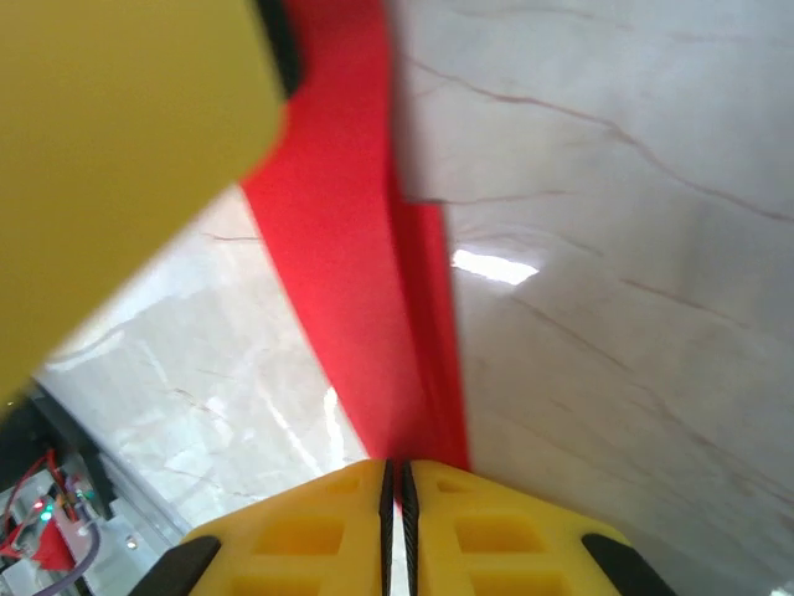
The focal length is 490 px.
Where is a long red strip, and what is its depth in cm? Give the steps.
Pixel: (360, 255)
Edge pixels: (306, 76), (417, 457)
Apparent span = √((417 − 306)² + (457 − 76)²) = 397 px
Real span ≈ 6.6 cm
Depth = focal length × real span / apparent span = 490 × 6.6 / 397 = 8.1 cm
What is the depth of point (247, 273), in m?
0.108
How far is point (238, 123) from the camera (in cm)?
3.7
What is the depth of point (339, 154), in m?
0.073
